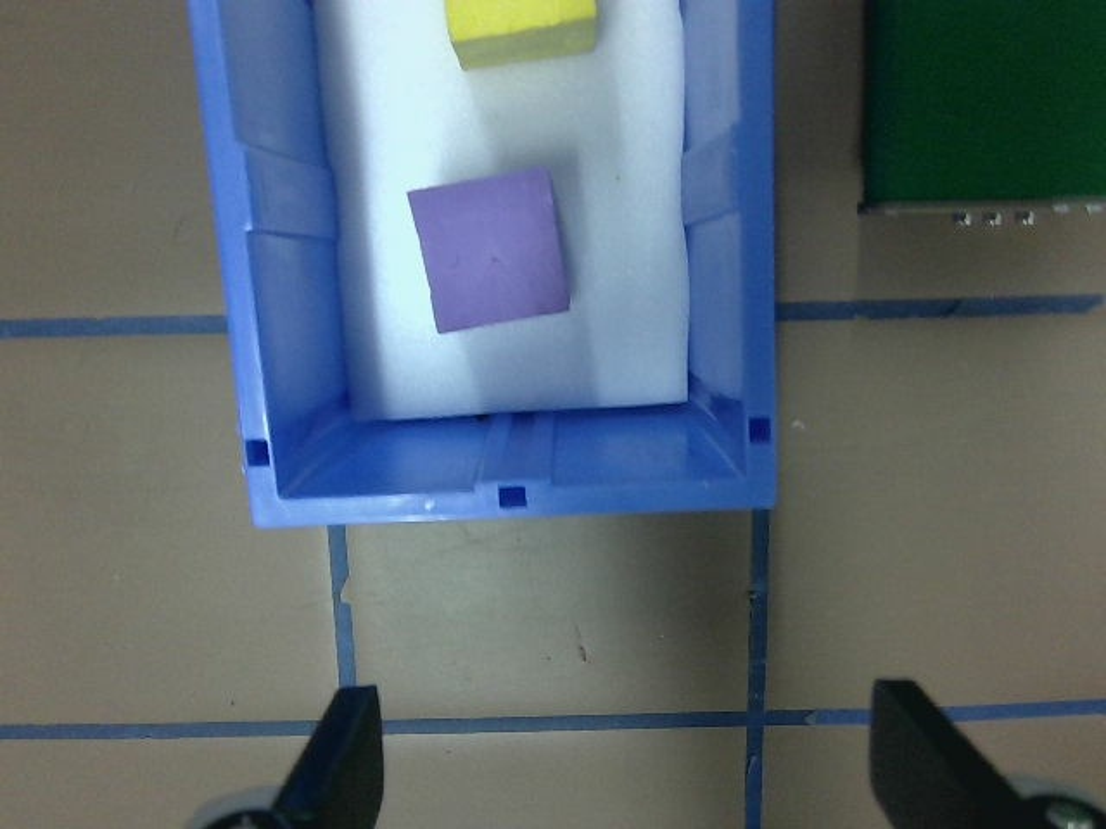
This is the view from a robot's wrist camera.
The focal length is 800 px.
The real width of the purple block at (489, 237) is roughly 57 millimeters.
